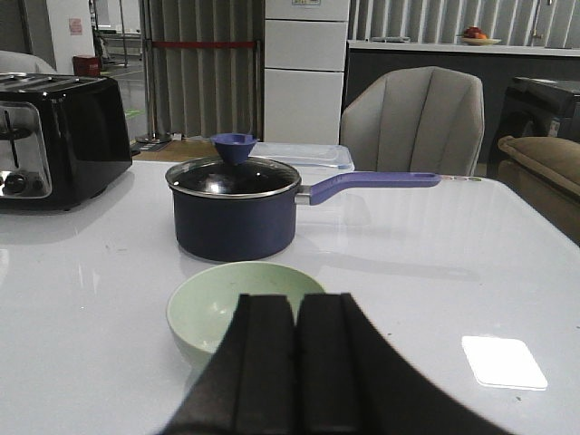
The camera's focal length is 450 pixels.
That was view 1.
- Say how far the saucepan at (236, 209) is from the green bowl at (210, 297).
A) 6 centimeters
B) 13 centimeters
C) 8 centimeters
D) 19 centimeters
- B
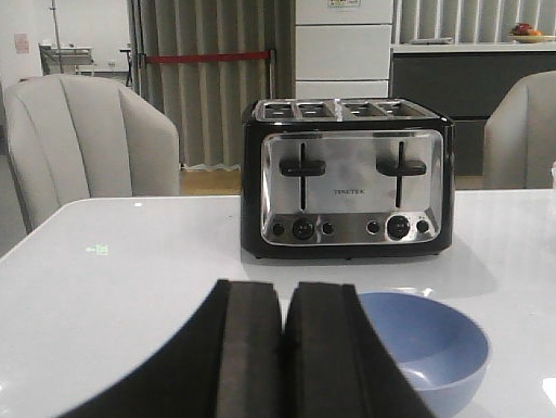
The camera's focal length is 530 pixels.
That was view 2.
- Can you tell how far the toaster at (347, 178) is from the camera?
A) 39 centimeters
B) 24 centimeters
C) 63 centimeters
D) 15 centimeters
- C
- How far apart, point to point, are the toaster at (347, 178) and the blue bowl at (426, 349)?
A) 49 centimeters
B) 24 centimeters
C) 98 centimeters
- B
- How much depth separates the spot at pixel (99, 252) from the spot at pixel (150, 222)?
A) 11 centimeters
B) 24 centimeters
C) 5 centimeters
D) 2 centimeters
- A
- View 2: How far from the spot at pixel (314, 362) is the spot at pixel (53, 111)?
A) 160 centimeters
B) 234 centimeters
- A
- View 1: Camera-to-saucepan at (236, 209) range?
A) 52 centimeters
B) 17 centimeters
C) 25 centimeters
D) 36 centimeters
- A
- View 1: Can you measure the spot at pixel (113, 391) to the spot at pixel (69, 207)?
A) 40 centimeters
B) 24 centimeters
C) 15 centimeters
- A
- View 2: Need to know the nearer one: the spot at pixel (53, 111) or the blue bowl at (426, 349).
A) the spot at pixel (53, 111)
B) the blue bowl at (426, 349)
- B
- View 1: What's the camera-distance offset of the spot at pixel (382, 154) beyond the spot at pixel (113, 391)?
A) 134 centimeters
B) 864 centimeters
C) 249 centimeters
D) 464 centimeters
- A
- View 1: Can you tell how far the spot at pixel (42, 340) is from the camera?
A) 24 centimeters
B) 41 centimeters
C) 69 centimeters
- B
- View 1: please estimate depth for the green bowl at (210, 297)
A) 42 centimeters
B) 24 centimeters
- A
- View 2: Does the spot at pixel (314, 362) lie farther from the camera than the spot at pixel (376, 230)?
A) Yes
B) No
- B
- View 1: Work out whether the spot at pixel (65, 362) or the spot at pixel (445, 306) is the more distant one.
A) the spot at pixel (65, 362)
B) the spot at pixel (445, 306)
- B
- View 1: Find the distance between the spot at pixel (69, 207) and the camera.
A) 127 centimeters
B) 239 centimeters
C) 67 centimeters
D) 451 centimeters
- C
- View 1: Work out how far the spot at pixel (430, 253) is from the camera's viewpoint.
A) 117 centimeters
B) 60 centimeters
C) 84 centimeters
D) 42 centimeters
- B
